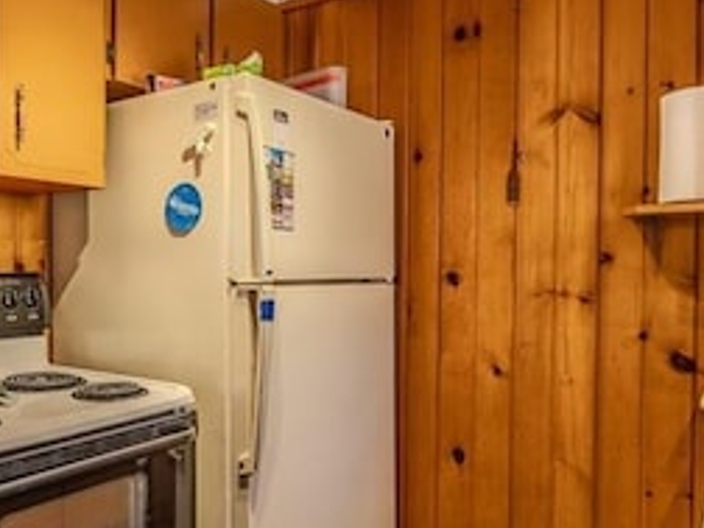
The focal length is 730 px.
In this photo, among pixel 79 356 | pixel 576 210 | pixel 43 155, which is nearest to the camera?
pixel 43 155

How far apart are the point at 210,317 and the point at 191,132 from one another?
1.56 feet

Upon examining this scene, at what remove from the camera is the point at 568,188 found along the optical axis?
7.84 ft

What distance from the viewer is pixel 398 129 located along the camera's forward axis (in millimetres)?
2633

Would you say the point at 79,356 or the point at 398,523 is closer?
the point at 79,356

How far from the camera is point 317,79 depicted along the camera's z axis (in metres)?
2.44

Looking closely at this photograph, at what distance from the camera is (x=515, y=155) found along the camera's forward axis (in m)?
2.46

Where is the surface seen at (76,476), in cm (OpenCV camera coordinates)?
(-56, 43, 137)

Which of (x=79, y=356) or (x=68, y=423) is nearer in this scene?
(x=68, y=423)

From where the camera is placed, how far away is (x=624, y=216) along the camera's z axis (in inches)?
91.3

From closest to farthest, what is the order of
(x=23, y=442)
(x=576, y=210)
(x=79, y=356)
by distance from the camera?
1. (x=23, y=442)
2. (x=79, y=356)
3. (x=576, y=210)

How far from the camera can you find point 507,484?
246 centimetres

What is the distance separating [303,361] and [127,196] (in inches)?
26.3

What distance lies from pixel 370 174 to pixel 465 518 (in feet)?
3.84

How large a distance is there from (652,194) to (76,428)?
1.72 metres

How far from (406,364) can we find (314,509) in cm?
69

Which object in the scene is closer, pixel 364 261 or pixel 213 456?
pixel 213 456

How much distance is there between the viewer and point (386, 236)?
2.50m

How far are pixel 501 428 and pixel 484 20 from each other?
1.31m

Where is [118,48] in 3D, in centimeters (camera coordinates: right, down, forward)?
(-67, -62, 199)

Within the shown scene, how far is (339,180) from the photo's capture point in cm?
220

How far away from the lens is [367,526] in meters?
2.38

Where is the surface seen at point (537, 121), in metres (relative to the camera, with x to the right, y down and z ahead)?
(0.54, -0.44, 2.43)
